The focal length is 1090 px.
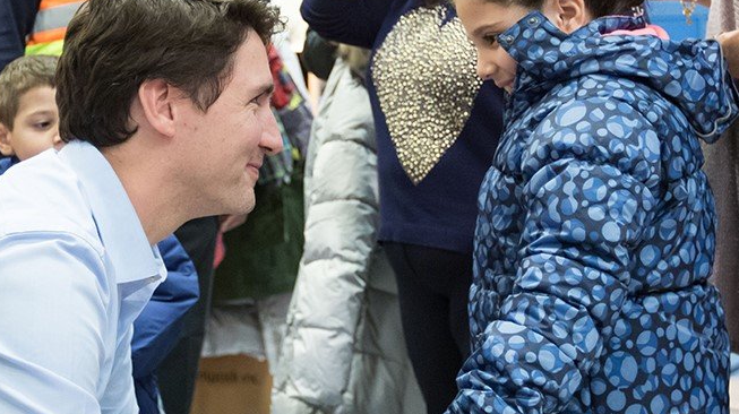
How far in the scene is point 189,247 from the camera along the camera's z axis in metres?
2.01

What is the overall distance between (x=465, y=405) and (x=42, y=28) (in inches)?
44.9

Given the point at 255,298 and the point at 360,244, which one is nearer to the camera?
the point at 360,244

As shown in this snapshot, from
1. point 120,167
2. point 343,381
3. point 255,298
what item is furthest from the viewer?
point 255,298

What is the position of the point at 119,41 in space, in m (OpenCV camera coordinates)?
(-0.26, -0.17, 1.12)

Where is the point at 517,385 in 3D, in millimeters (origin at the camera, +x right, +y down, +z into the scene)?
(151, 182, 1113)

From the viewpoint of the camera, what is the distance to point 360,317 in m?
2.24

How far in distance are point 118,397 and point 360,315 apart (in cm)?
108

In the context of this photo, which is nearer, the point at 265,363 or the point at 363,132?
the point at 363,132

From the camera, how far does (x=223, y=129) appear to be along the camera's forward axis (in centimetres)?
114

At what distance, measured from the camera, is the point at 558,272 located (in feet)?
3.81

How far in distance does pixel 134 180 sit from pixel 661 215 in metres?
0.60

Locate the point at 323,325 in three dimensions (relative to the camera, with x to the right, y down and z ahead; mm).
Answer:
(-96, 243, 2242)

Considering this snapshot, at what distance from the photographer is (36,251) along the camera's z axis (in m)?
0.88

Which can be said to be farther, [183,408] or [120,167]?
[183,408]

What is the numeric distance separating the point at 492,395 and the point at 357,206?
116 cm

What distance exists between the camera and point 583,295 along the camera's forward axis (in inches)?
45.4

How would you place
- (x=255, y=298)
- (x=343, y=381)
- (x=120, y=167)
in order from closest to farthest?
(x=120, y=167) < (x=343, y=381) < (x=255, y=298)

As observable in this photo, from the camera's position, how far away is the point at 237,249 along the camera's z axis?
3.08 metres

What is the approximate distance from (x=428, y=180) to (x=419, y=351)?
1.02 feet

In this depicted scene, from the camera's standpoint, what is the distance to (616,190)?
119 cm

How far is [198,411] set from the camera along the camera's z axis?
3379mm

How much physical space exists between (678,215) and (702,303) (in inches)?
4.6
